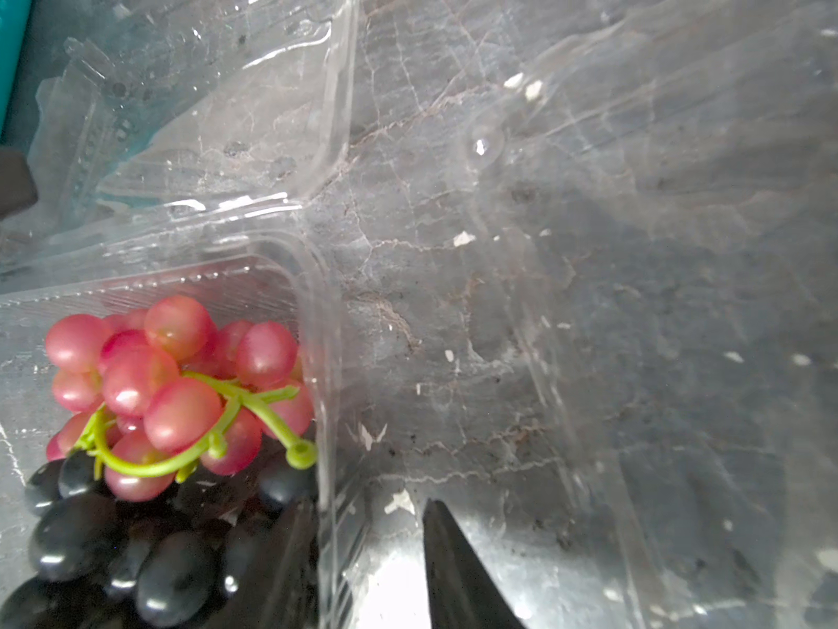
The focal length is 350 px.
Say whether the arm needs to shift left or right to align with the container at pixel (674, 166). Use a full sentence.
To center on the container at pixel (674, 166), the arm must translate right.
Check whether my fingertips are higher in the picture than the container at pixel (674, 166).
No.
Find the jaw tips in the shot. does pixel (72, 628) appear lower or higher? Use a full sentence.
Pixel (72, 628) is lower in the shot.
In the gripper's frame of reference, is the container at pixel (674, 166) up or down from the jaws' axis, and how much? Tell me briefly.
Shift 7.8cm up.
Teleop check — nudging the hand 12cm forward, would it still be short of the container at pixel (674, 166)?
no
